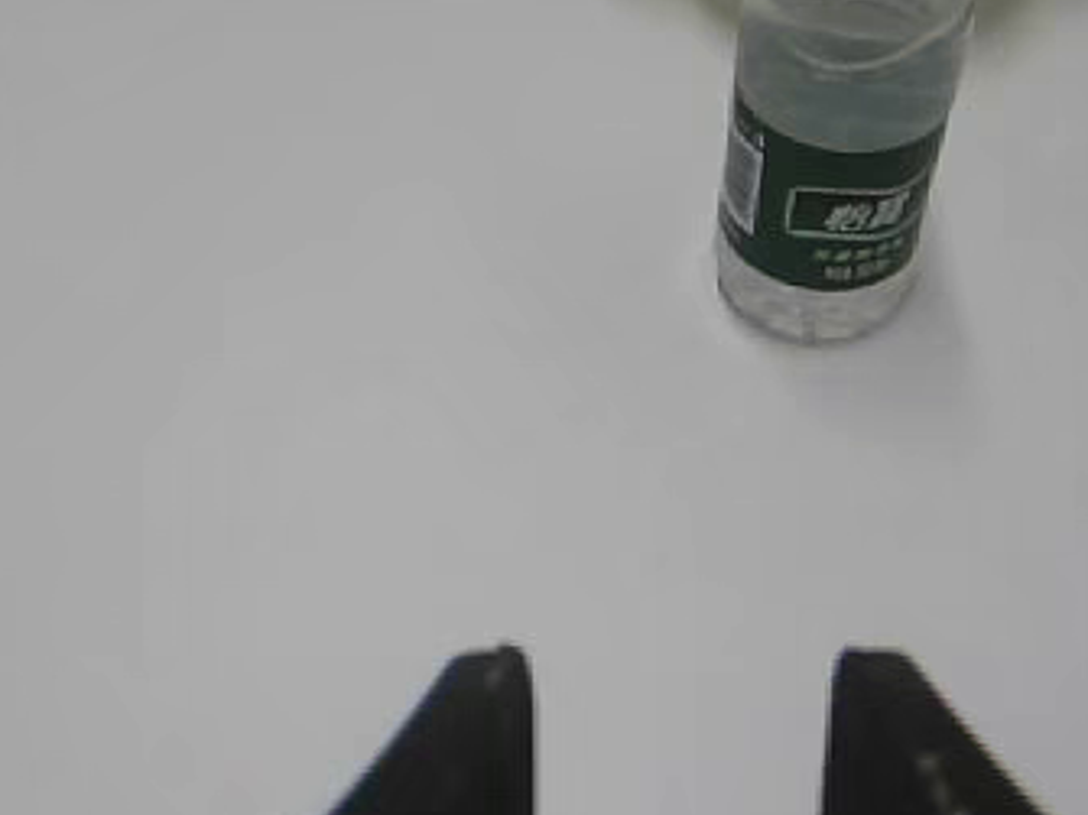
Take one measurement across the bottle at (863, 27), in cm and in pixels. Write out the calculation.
Physical span: about 5.3 cm
Opposite edges: (746, 1), (962, 49)
Span in the image = sqrt((962 - 746)^2 + (49 - 1)^2) = 221 px
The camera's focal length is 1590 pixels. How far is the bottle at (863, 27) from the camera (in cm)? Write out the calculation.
Distance = focal length * physical span / span in the image = 1590 * 5.3 / 221 = 38.1 cm
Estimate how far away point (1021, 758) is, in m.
0.370
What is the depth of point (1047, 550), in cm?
40.9
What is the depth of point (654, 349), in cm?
45.1
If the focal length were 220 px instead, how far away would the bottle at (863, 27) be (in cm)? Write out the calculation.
Distance = focal length * physical span / span in the image = 220 * 5.3 / 221 = 5.3 cm
